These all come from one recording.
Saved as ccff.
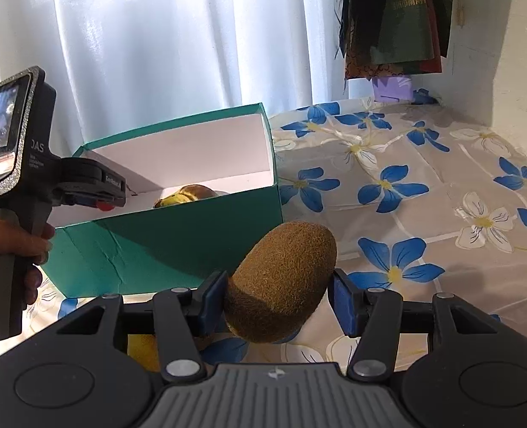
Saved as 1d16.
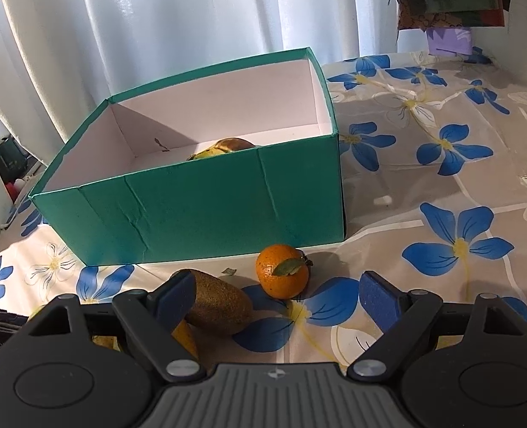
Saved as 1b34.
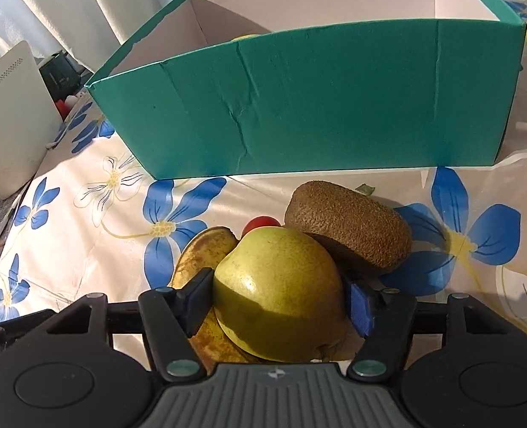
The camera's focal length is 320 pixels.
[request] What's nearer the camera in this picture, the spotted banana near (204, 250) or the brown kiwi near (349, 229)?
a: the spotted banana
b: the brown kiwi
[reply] b
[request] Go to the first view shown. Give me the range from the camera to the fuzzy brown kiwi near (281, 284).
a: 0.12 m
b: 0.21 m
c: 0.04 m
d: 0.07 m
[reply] a
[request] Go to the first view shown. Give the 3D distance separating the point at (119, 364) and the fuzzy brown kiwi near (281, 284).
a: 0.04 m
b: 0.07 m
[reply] b
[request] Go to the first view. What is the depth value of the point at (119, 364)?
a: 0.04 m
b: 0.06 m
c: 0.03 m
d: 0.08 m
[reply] b
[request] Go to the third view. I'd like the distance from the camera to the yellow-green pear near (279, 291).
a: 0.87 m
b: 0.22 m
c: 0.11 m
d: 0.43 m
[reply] c
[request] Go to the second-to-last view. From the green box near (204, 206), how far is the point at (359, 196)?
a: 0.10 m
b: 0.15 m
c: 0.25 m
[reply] b
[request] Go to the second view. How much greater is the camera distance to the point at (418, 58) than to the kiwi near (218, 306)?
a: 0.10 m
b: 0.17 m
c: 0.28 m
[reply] c
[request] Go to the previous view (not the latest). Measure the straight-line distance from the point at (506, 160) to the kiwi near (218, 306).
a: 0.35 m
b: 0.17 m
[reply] a
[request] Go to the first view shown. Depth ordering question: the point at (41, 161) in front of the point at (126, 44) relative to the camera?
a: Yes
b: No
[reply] a
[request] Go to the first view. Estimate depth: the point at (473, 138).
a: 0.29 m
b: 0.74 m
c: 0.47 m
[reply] c
